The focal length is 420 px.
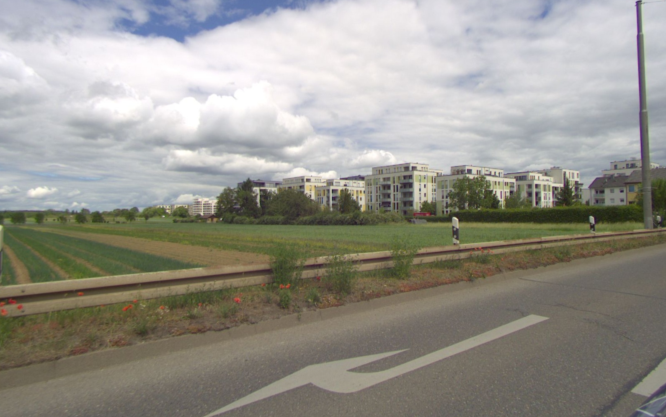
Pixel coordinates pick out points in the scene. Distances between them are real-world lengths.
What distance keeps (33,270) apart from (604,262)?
22.6 m

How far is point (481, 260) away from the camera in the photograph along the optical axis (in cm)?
929

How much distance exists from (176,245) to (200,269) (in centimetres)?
1949

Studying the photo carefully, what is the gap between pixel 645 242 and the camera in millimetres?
15641

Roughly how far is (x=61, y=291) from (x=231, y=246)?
71.1 ft

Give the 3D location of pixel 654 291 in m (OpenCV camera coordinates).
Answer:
(5.67, 1.41, 7.61)

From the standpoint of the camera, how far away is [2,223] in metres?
4.04

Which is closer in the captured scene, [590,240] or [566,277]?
[566,277]

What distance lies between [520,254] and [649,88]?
47.5 ft

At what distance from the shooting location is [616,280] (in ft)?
28.5

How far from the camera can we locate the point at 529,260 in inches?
387

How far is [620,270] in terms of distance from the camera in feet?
32.7

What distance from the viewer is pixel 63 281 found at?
16.7 m

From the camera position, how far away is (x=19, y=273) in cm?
1999

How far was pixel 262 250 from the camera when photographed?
31.0 metres

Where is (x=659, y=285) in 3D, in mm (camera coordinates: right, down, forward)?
(6220, 1403, 8249)

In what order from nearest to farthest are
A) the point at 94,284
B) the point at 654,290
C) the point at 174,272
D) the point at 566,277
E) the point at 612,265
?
the point at 654,290, the point at 566,277, the point at 612,265, the point at 94,284, the point at 174,272

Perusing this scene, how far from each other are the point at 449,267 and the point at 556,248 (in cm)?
509

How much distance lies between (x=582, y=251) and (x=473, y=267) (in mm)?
5437

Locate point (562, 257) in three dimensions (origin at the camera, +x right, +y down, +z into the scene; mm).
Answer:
(5848, 1202, 10895)

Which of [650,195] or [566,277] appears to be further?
[650,195]

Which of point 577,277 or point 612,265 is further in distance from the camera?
point 612,265

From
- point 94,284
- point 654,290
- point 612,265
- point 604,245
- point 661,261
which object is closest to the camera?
point 654,290
